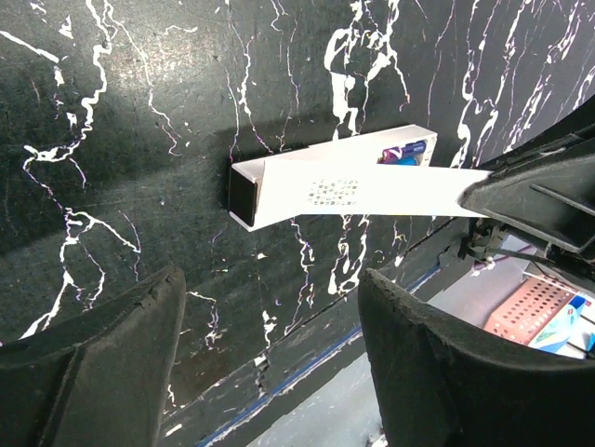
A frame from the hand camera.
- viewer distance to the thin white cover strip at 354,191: 19.9 centimetres
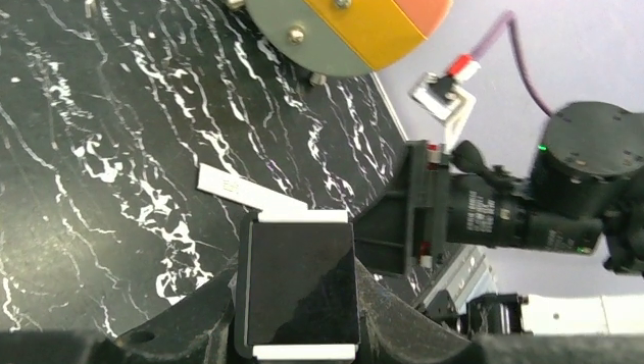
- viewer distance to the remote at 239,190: 47.7 centimetres
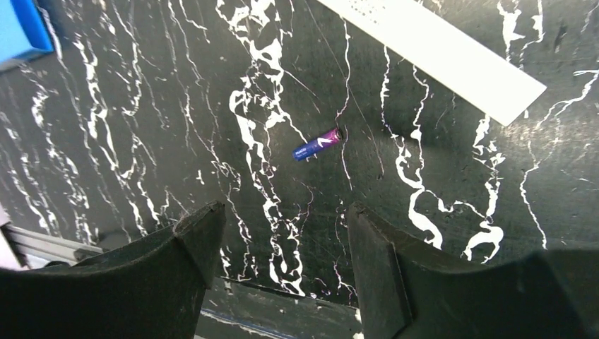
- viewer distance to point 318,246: 28.9 centimetres
